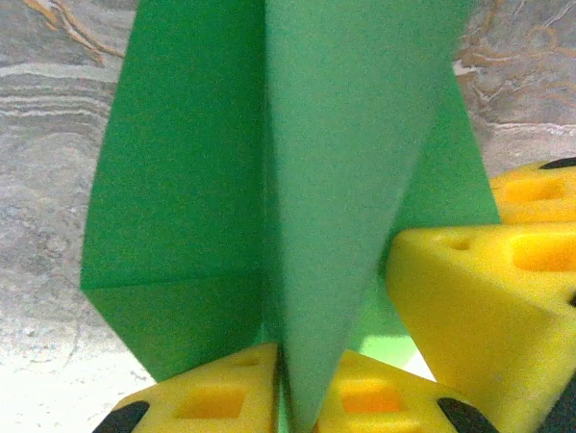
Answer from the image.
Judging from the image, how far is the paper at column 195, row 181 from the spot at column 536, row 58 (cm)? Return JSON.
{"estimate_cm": 9.2}

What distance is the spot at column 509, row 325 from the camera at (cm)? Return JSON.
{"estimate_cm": 5.3}

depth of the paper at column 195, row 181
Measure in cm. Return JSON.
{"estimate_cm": 8.6}

